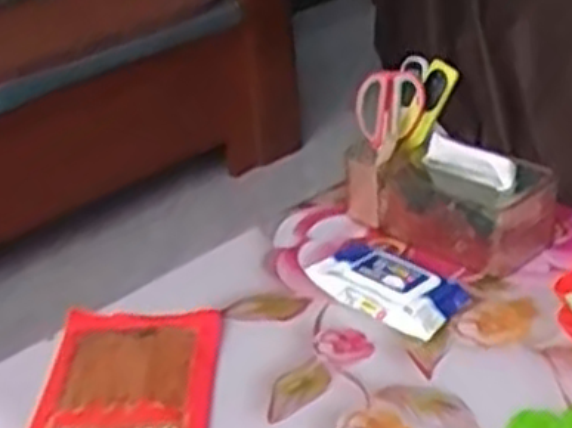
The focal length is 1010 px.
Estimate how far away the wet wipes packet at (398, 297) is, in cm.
106.1
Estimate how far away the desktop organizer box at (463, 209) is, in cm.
115.5
